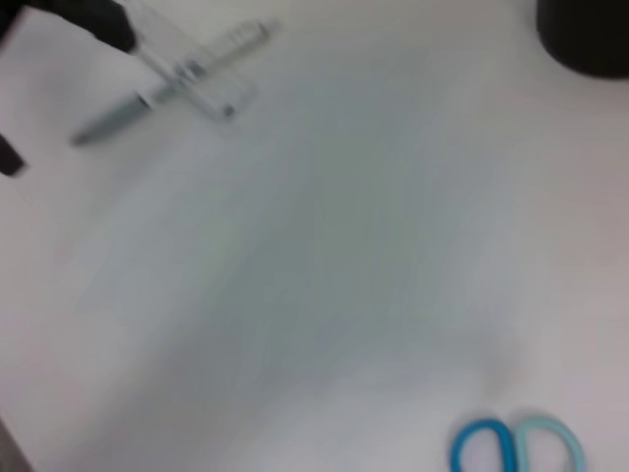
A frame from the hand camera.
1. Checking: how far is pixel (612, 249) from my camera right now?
About 26.5cm.
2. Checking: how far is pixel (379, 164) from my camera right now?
About 30.9cm.
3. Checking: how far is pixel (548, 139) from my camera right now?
About 28.7cm.
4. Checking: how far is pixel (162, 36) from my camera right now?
About 37.6cm.
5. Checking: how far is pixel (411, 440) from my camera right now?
About 26.8cm.
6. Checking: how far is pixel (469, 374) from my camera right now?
About 26.8cm.
